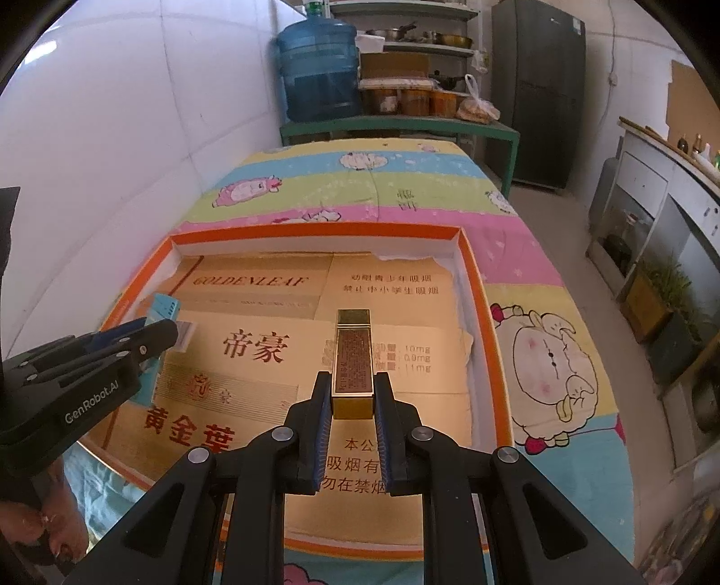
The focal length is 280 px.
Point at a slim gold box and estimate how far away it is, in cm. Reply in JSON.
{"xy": [353, 360], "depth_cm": 12.3}
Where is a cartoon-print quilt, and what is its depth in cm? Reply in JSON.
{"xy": [540, 360], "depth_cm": 16.4}
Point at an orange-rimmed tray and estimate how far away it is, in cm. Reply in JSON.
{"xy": [477, 288], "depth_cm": 17.3}
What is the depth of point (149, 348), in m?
0.131
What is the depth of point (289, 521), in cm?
11.0
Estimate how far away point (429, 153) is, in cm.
47.4
